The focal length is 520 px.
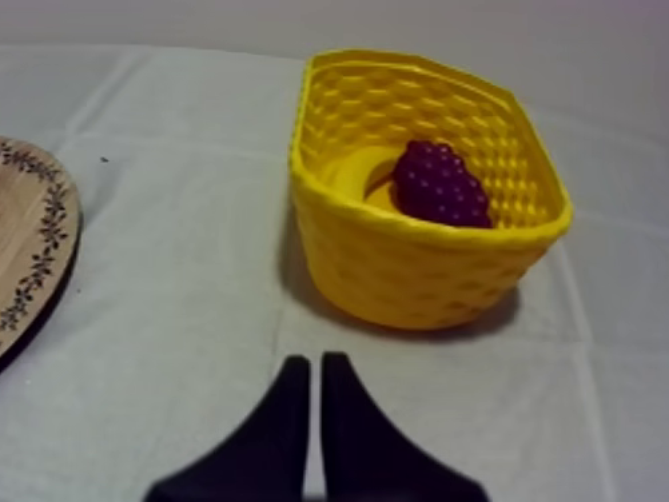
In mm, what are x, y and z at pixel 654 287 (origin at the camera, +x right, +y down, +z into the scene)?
(307, 35, 429)

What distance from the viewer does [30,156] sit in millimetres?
397

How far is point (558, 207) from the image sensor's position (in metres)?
0.310

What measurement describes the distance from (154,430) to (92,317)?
92 millimetres

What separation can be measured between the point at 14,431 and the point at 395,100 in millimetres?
383

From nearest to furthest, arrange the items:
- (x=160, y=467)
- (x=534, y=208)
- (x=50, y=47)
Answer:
(x=160, y=467)
(x=534, y=208)
(x=50, y=47)

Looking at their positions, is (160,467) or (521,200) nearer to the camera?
(160,467)

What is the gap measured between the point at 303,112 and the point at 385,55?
0.130 meters

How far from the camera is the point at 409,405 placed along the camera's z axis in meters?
0.304

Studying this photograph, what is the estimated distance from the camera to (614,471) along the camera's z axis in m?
0.285

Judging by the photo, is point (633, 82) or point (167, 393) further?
point (633, 82)

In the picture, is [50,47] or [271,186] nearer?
[271,186]

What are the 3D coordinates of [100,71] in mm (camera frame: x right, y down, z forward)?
(-274, -211, 540)

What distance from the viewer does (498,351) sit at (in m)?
0.345

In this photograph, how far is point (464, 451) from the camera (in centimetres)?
28.6

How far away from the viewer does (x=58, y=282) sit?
0.308 metres

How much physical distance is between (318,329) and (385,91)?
0.709 feet

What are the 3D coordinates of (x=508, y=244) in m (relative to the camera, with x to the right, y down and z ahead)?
(0.095, -0.003, 0.273)

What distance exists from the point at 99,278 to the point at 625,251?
18.43 inches

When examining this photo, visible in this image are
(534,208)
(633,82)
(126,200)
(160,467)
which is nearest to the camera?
(160,467)

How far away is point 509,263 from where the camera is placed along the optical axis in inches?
11.31

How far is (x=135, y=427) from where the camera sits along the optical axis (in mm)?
262

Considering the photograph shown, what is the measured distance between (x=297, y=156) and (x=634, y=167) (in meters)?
0.520
